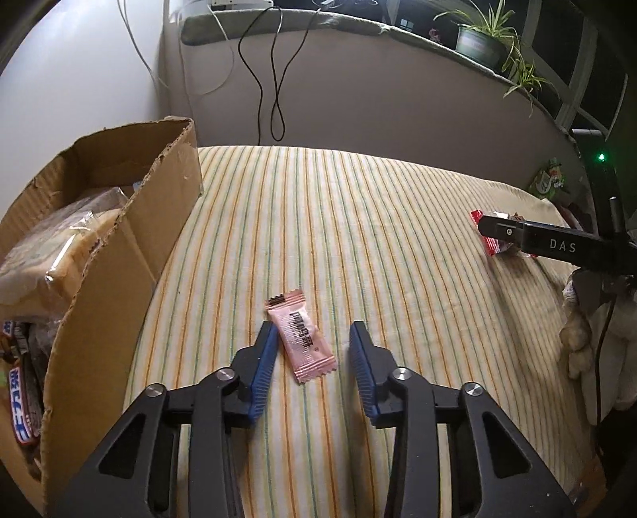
(1) Which is farther out, point <253, 79> or point <406, 116>?
Solution: point <406, 116>
(2) How far back from the lens is point <247, 169>, in cm?
Solution: around 21.1 centimeters
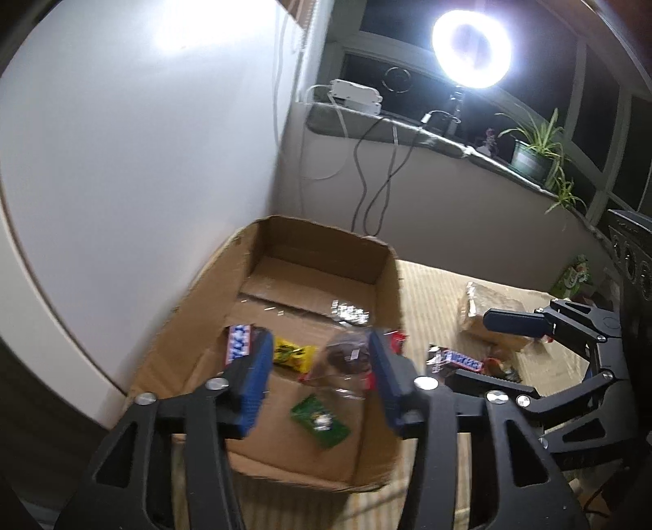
(3) Which is farther out, point <419, 308> or point <305, 390>?
Solution: point <419, 308>
(4) How far back from the lens is point <507, 195>, in cm?
Solution: around 58.1 centimeters
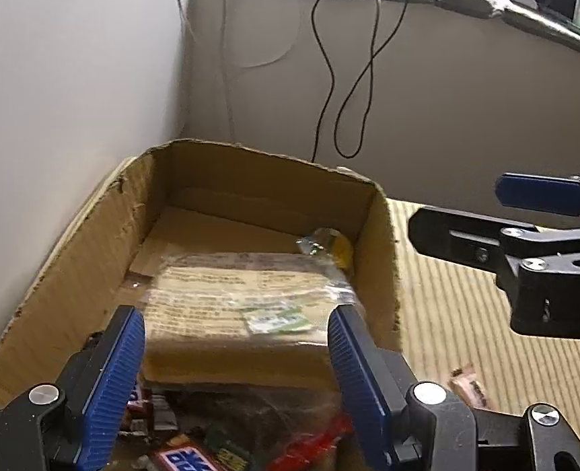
(5) Which is farther out, point <223, 396> or point <142, 55>?
Solution: point <142, 55>
(6) How far back from the lens is point <424, 371>, in cm?
Solution: around 25.7 centimeters
